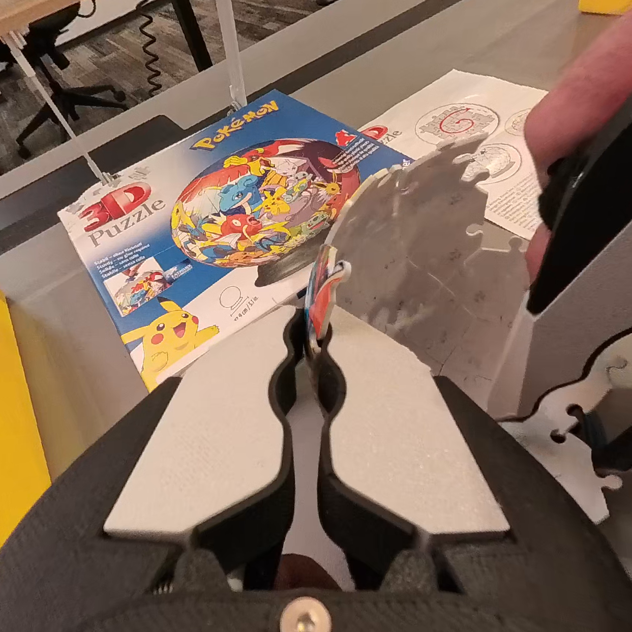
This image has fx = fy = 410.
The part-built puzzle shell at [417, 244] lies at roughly 17.6 centimetres from the camera.
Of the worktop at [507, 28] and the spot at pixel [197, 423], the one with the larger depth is the worktop at [507, 28].
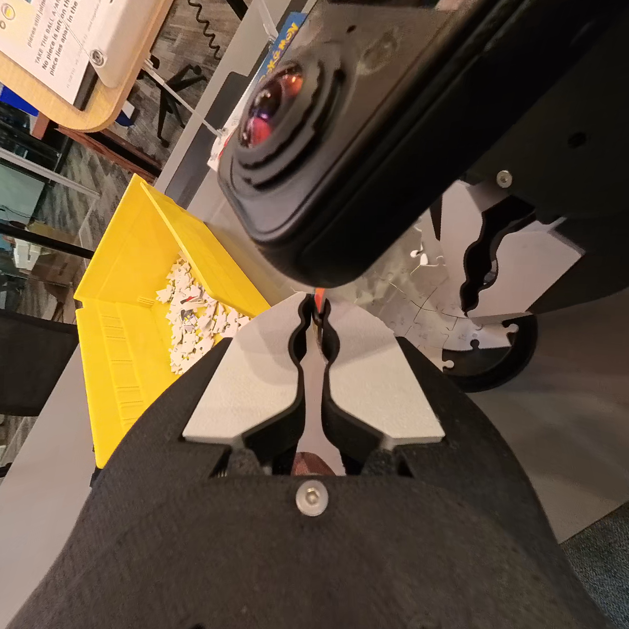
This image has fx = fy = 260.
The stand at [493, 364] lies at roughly 17.4 centimetres from the camera.
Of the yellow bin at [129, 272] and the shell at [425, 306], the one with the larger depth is the yellow bin.
